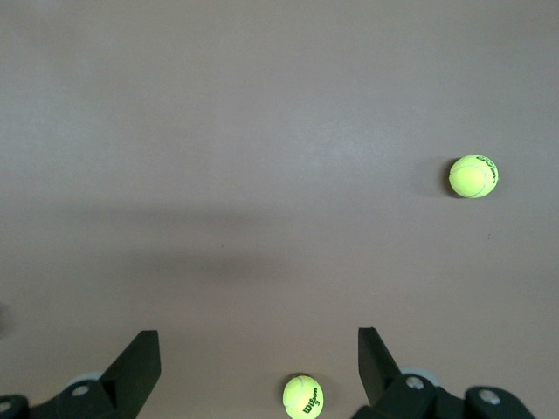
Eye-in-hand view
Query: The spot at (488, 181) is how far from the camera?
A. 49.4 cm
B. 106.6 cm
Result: A.
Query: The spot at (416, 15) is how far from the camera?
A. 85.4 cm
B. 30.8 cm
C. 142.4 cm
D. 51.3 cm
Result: D.
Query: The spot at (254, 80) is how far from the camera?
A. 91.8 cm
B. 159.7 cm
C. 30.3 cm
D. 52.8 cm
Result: D.
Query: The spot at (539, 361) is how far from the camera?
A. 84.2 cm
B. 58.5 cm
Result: B.
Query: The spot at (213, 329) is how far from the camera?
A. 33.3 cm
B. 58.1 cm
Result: B.
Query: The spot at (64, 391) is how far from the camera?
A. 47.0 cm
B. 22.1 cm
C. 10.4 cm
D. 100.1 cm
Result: C.
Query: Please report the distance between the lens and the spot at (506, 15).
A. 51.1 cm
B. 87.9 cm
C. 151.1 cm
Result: A.
